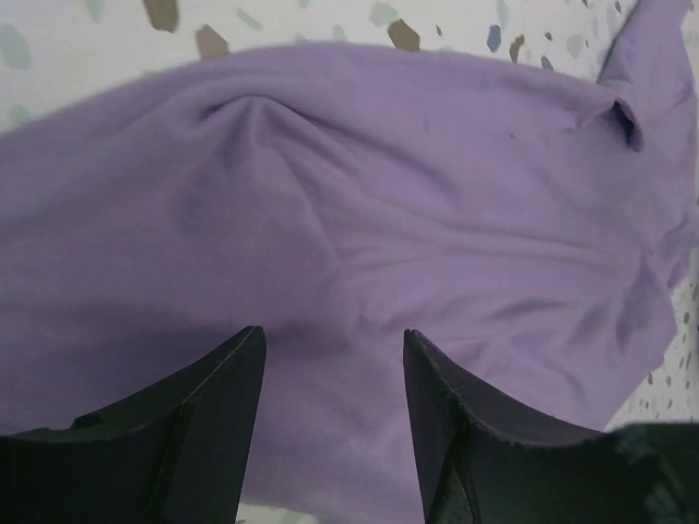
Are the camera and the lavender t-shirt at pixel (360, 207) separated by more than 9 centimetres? yes
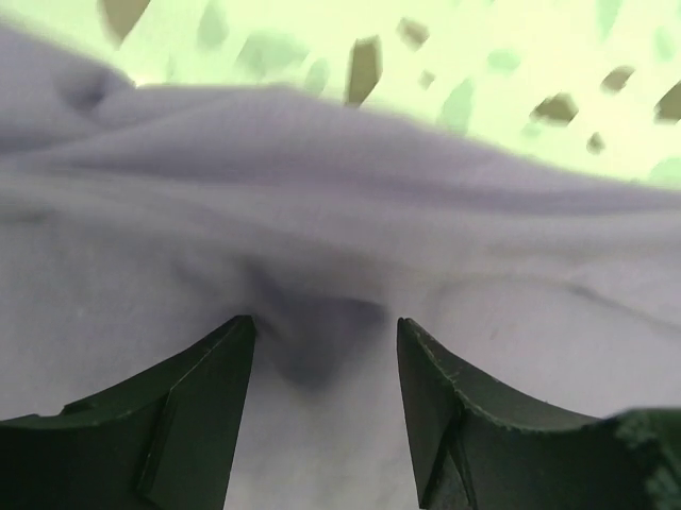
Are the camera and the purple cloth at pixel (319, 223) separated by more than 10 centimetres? yes
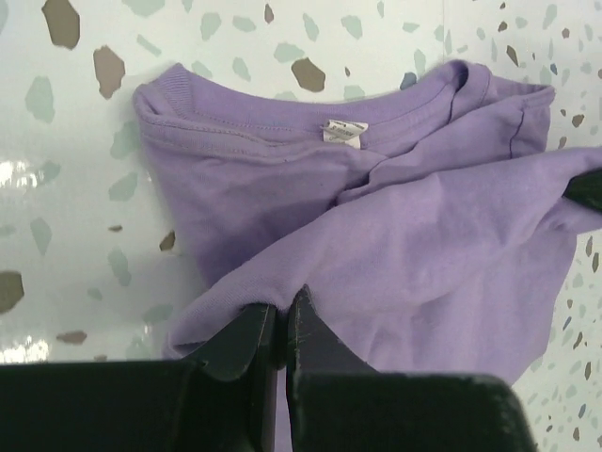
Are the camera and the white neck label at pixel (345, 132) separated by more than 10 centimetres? yes
